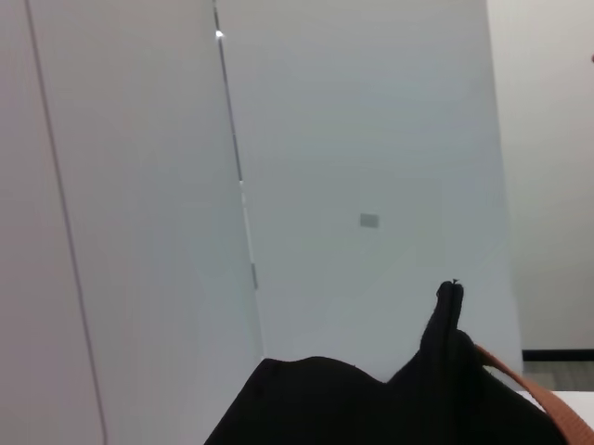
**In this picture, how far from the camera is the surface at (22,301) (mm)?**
~504 mm

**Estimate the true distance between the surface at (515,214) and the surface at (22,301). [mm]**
~2423 mm

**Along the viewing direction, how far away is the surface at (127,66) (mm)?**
~666 mm

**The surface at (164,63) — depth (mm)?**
~743 mm

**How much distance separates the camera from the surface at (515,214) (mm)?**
~2576 mm

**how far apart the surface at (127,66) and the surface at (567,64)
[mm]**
~2236 mm

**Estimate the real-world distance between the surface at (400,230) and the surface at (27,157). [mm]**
~552 mm

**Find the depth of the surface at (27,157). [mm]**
~514 mm

